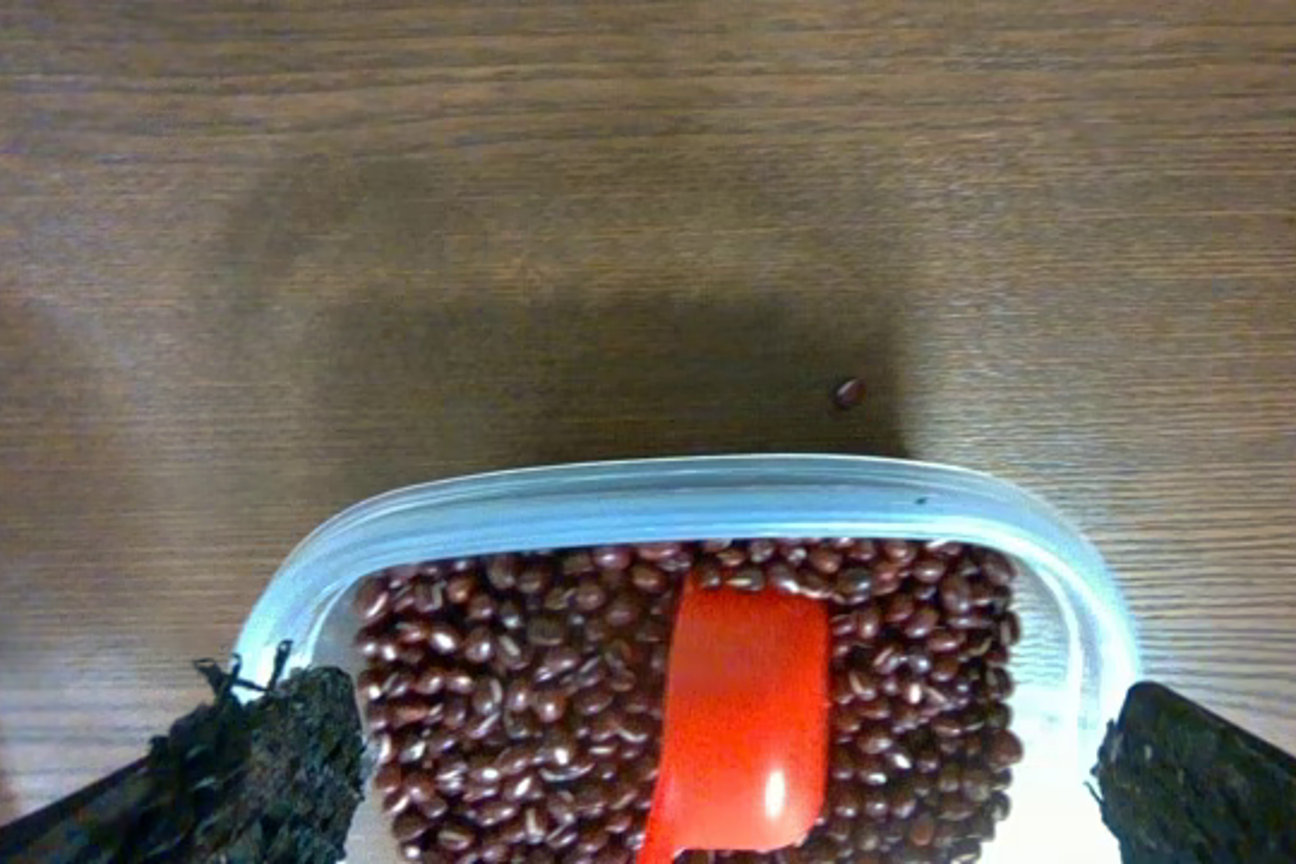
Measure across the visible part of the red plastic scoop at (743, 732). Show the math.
Real span ≈ 3.3 cm
Edge pixels: (664, 720), (826, 745)
Span in pixels = √((826 - 664)² + (745 - 720)²) = 164 px
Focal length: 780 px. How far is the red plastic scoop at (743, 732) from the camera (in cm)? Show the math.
Distance from the camera = focal length × real span / span in pixels = 780 × 3.3 / 164 = 15.7 cm
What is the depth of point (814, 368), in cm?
19.7
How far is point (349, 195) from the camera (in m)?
0.183
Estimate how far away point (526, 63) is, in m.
0.177
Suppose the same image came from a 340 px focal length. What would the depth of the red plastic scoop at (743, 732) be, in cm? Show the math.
Distance from the camera = focal length × real span / span in pixels = 340 × 3.3 / 164 = 6.8 cm
